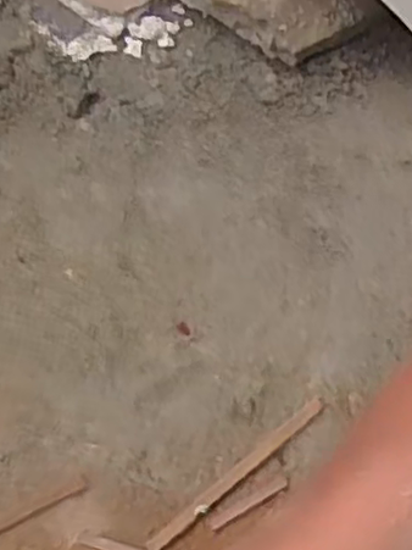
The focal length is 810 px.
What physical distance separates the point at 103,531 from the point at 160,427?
65mm

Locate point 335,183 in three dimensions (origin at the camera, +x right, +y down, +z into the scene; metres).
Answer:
(0.087, -0.061, 0.536)

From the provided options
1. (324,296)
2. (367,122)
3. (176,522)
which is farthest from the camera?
(367,122)

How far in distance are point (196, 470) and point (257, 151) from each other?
8.66 inches

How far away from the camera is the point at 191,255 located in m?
0.520

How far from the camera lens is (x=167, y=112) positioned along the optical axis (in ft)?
1.856

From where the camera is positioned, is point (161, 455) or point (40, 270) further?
point (40, 270)

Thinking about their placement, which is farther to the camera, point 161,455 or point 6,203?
point 6,203

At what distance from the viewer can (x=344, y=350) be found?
1.607 ft

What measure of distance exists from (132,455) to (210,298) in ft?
0.348

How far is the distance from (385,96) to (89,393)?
287 millimetres

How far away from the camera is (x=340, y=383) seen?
47.9 centimetres

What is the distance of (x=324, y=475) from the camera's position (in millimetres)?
238

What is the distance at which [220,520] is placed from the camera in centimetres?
45.5

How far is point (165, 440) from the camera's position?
47.6 centimetres

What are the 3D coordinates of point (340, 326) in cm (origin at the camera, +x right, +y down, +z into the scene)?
(8.3, 3.2, 49.6)

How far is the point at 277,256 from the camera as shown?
51.8cm

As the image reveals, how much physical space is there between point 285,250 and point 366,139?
0.103 m

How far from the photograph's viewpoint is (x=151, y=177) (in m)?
0.545

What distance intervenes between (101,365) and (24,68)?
21.4 cm

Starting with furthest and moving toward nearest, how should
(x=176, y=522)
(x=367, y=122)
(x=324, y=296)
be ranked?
1. (x=367, y=122)
2. (x=324, y=296)
3. (x=176, y=522)

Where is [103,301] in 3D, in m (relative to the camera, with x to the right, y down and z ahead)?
(-0.064, 0.017, 0.513)

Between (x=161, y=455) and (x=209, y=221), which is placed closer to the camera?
(x=161, y=455)
